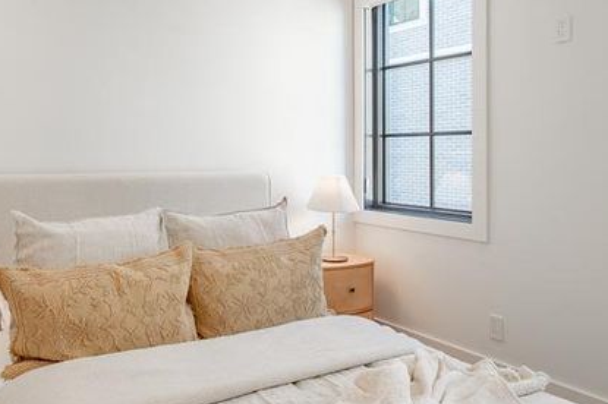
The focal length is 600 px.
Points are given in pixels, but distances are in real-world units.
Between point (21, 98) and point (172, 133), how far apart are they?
842 millimetres

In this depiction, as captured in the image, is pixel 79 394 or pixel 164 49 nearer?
pixel 79 394

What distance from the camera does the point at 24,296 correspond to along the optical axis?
2.04 metres

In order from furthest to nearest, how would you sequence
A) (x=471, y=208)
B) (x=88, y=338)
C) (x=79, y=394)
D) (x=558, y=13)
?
(x=471, y=208)
(x=558, y=13)
(x=88, y=338)
(x=79, y=394)

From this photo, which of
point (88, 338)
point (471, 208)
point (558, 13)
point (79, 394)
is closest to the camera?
point (79, 394)

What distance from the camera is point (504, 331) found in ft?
10.8

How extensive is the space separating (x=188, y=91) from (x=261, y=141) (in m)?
0.59

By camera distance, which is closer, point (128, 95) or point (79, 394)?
point (79, 394)

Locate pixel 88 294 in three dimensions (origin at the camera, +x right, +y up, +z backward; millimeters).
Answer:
(-774, -328, -2111)

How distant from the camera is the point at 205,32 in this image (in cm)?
342

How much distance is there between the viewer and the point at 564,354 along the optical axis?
3.05 m

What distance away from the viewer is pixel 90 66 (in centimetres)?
301

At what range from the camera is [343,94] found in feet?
13.5

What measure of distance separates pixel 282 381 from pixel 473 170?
186cm

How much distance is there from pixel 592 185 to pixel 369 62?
1.73m

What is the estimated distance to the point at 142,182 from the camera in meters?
3.08

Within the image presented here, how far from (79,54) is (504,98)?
2.21 meters

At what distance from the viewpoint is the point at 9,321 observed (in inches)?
90.9

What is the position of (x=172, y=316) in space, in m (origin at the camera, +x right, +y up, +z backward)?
(-0.50, -0.42, -2.26)

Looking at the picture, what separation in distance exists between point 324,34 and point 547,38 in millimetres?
1460

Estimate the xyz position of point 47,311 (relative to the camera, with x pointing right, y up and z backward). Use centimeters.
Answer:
(-89, -38, -204)

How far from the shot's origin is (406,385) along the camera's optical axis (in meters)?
1.88

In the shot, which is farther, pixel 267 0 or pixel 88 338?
pixel 267 0
